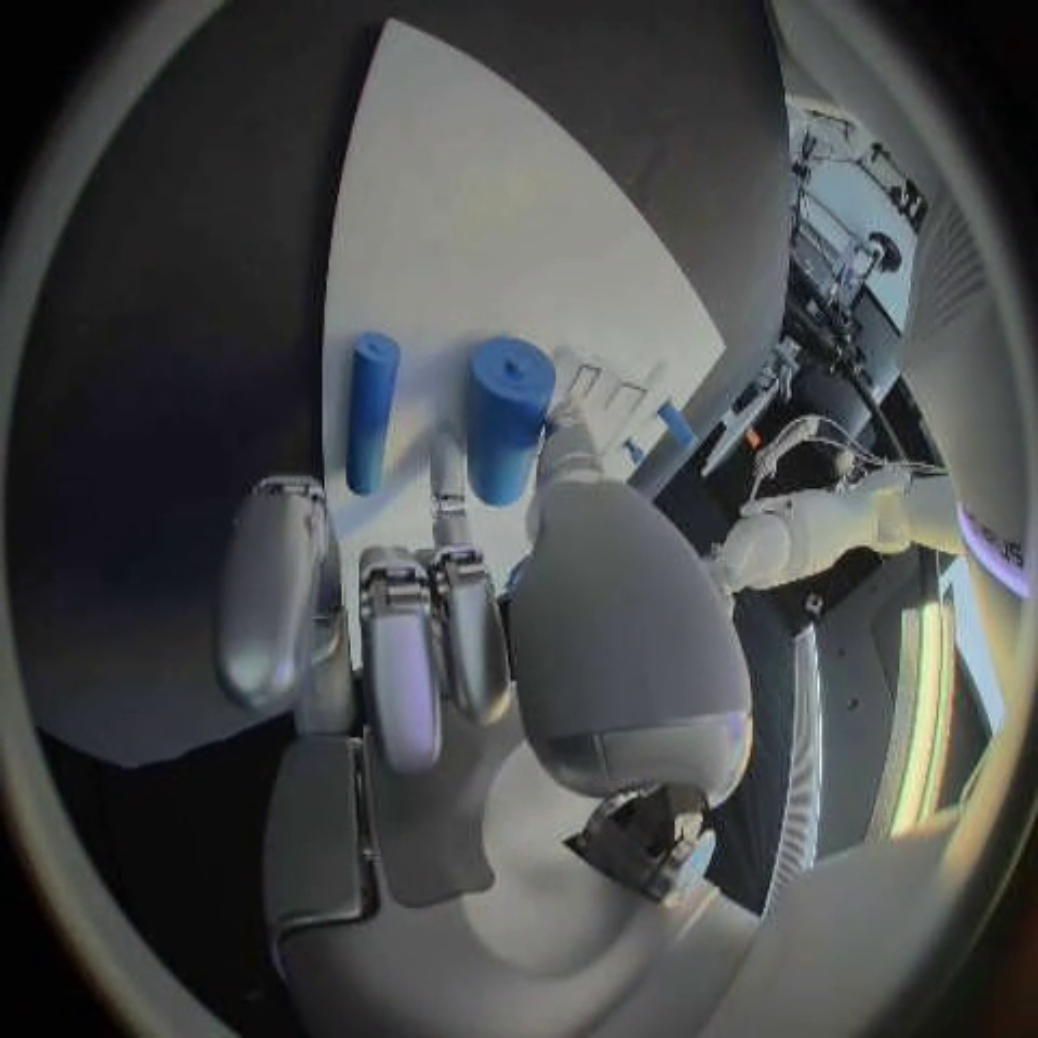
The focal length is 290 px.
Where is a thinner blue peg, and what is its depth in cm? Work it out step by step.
Location: (370, 414)
Opposite edges: (357, 493), (379, 334)
Size in the image = sqrt((379 - 357)**2 + (493 - 334)**2) = 161 px
Real size ~ 4.7 cm
Depth = focal length * real size / size in the image = 290 * 4.7 / 161 = 8.5 cm
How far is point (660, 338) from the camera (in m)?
0.179
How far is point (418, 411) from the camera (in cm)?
11.5
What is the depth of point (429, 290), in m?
0.082
